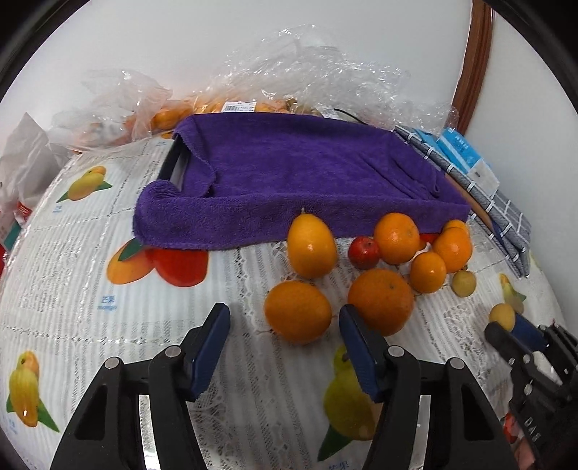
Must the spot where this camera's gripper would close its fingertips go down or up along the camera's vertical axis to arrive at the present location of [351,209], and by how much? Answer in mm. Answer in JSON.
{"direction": "up", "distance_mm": 65}

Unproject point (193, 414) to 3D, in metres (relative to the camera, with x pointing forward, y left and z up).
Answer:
(0.083, 0.047, -0.082)

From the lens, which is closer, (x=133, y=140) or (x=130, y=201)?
(x=130, y=201)

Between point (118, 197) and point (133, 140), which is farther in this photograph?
point (133, 140)

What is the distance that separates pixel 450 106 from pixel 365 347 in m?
0.787

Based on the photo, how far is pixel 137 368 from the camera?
6.3 centimetres

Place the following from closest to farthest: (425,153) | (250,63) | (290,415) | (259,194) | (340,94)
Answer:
(290,415) < (259,194) < (425,153) < (250,63) < (340,94)

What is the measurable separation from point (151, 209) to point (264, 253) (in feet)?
0.282

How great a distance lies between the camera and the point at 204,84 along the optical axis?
31.7 centimetres

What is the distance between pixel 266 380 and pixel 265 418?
0.071 ft

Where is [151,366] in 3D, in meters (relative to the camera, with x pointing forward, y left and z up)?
(0.061, 0.048, -0.042)

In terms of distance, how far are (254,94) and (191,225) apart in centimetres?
32.0

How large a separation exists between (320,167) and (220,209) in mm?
153

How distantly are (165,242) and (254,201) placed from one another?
0.069 m

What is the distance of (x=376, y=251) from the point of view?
15.3cm

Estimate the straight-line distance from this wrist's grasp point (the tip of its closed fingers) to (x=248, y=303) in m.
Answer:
0.022

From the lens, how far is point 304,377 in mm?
106

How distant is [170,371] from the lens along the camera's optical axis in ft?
0.201

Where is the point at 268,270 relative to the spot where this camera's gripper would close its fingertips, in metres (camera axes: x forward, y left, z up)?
(0.020, 0.011, 0.021)

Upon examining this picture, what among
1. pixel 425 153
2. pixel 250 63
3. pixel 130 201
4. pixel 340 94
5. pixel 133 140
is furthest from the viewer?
pixel 340 94

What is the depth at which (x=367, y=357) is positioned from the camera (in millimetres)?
72

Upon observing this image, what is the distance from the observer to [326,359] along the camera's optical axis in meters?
0.114

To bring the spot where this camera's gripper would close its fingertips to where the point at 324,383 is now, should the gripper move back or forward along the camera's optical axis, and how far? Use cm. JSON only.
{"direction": "back", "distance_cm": 2.6}

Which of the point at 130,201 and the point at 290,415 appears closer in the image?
the point at 290,415

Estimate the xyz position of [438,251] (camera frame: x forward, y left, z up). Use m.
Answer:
(0.161, -0.135, 0.000)

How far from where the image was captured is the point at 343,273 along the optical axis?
0.157 m

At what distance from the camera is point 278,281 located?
0.478 feet
